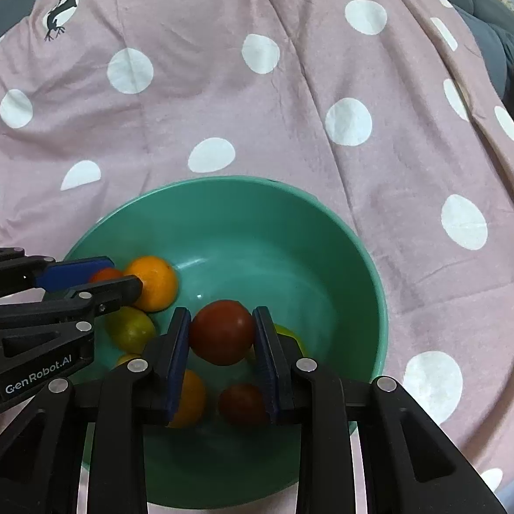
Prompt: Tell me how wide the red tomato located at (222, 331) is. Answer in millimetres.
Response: 28 millimetres

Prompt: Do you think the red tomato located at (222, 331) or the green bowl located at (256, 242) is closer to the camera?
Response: the red tomato

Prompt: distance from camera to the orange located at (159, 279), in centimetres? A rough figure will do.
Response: 20 centimetres

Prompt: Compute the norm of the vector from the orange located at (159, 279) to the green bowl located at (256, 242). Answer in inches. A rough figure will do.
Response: 3 inches

